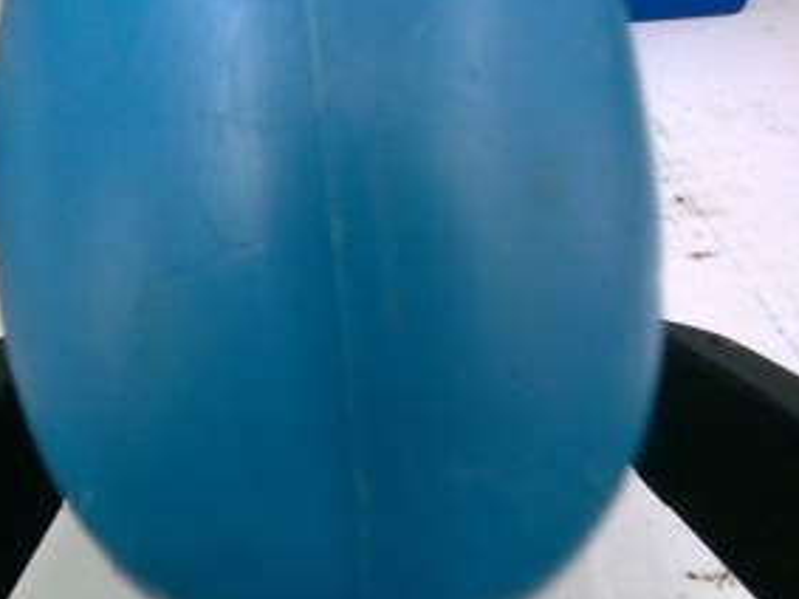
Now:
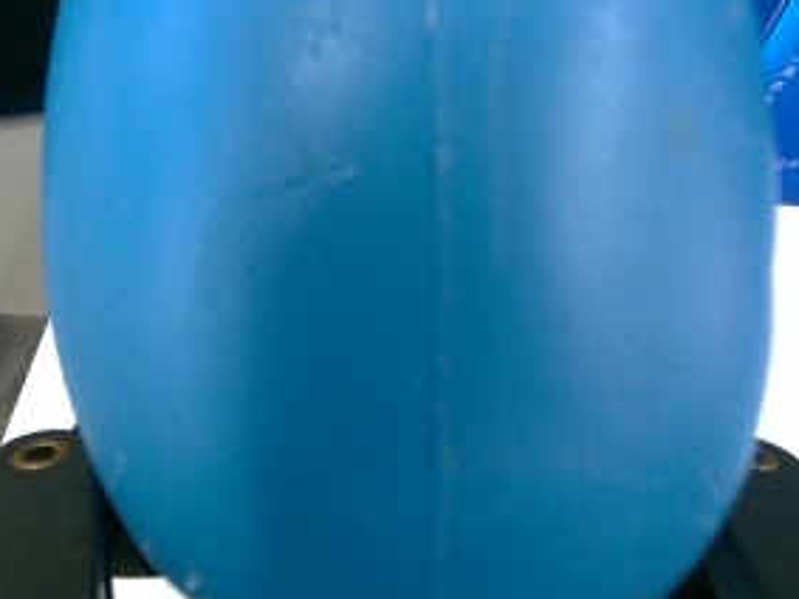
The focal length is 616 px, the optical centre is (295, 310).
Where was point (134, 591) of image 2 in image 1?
hidden
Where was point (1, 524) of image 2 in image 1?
on the gripper
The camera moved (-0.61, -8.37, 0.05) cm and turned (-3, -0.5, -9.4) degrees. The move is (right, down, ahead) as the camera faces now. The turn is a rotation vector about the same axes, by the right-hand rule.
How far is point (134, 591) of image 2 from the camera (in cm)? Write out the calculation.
In image 1: hidden, so can't triangulate
Depth ≈ 21.6 cm
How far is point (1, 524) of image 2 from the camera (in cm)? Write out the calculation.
In image 1: it moves with the camera, so can't triangulate
Depth ≈ 6.2 cm
